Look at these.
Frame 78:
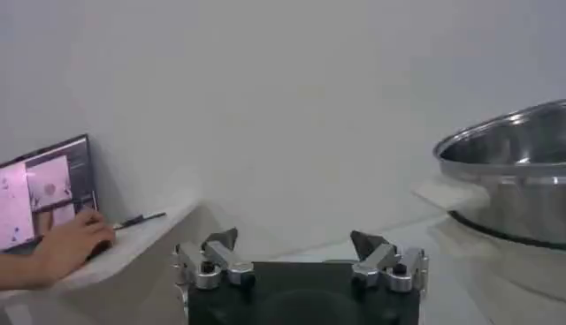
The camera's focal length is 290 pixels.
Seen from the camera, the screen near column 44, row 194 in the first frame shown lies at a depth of 0.766 m.
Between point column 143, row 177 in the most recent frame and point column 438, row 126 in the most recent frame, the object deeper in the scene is point column 143, row 177 in the most recent frame.
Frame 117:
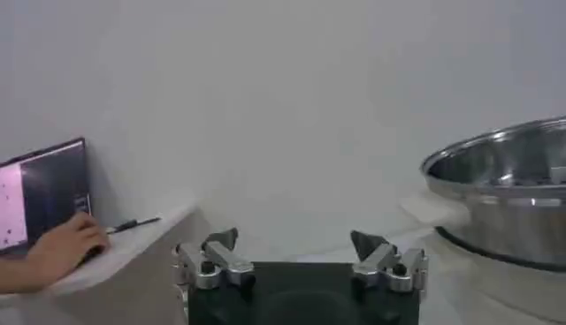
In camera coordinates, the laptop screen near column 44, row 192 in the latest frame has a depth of 0.767 m.
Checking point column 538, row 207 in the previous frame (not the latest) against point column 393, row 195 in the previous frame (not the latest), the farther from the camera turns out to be point column 393, row 195 in the previous frame (not the latest).
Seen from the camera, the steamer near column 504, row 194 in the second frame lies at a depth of 0.253 m.
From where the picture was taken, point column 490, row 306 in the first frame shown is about 0.345 m away.
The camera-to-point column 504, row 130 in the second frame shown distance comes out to 0.444 m.
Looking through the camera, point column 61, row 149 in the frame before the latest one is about 0.771 m away.
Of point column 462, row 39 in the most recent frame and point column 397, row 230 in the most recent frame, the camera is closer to point column 462, row 39 in the most recent frame.
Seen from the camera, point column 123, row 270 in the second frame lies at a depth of 0.829 m.
